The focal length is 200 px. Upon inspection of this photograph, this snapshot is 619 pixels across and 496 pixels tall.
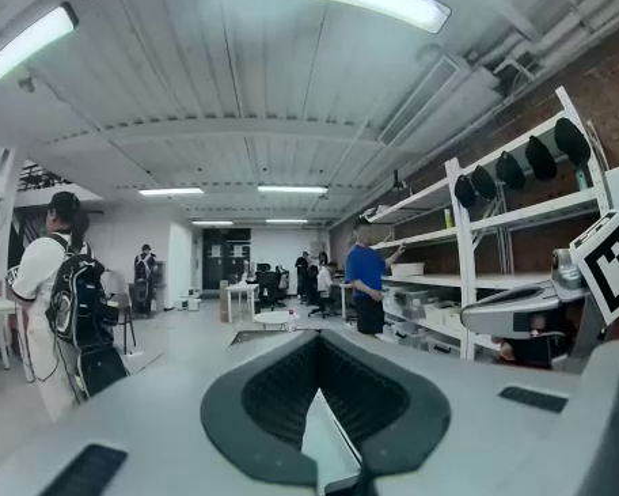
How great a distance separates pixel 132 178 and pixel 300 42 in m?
3.994

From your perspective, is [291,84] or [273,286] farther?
[273,286]

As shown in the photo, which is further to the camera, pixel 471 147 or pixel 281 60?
pixel 471 147

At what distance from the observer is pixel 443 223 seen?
7.516 feet

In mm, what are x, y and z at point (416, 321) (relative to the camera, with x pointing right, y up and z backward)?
(1074, -762, -1895)

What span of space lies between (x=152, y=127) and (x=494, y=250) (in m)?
3.952

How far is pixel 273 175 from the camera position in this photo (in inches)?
149.36

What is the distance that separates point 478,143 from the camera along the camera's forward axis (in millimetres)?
1642

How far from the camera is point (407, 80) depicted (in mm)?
1503

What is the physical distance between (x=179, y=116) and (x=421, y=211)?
3262 mm

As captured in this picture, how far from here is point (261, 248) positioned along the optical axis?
5.852 metres

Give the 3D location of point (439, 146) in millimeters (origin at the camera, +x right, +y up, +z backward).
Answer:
(1604, 1245, -2087)

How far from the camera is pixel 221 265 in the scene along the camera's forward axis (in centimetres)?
566.7

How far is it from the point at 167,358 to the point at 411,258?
3.633 metres

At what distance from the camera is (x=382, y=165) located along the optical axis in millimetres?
3353

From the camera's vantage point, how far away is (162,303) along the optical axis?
4.508 metres

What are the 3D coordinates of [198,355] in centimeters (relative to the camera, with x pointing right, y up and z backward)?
(-143.4, -140.9, -235.8)

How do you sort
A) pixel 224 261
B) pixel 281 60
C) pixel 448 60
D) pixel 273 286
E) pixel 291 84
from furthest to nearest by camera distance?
pixel 224 261, pixel 273 286, pixel 291 84, pixel 281 60, pixel 448 60

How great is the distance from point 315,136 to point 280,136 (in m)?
0.413

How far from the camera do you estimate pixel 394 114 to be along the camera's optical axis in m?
2.039

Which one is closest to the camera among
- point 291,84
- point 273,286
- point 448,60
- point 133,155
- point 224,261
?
point 448,60

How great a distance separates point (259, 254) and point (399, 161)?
171.78 inches

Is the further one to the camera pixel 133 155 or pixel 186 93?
pixel 133 155
